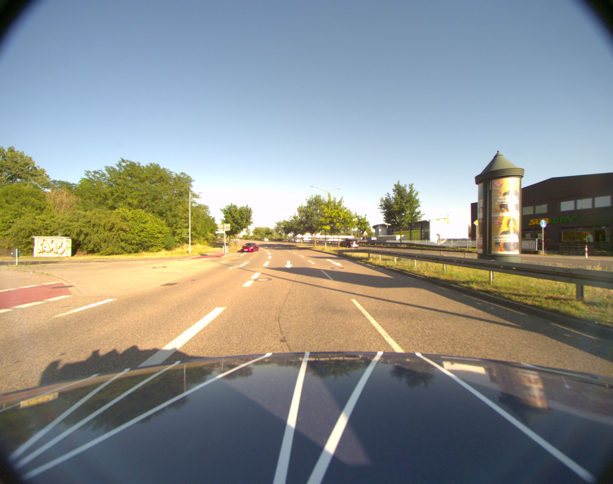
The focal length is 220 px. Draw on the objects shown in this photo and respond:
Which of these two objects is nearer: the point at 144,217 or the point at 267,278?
the point at 267,278

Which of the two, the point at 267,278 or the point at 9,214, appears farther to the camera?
the point at 9,214

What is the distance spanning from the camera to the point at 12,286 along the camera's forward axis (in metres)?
8.49

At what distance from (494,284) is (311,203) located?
36538 mm

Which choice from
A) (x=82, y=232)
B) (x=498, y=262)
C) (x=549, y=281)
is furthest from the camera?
(x=82, y=232)

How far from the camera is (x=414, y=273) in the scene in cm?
941

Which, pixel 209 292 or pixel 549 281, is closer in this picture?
pixel 549 281

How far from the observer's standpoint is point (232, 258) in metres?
21.9

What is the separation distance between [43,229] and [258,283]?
2910cm

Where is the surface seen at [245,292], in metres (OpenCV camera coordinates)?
(-2.18, 1.67, 7.50)

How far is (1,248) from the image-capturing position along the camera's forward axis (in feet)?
71.6

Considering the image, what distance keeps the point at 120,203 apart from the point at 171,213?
10920 millimetres

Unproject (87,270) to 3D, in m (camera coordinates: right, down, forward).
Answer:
(-13.30, 1.58, 13.02)

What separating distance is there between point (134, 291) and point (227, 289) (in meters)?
3.28

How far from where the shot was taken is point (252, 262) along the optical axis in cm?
1712

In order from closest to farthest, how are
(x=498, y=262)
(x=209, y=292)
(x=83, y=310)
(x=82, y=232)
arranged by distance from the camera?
(x=83, y=310), (x=209, y=292), (x=498, y=262), (x=82, y=232)

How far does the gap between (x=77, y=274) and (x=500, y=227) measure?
69.9 ft

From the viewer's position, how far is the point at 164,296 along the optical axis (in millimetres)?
7040

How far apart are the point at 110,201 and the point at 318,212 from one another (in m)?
33.5

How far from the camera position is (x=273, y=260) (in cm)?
1905

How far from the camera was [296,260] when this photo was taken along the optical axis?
18.3 metres

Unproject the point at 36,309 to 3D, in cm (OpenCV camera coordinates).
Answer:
(-719, 173, 570)

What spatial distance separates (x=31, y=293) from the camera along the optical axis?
24.3ft
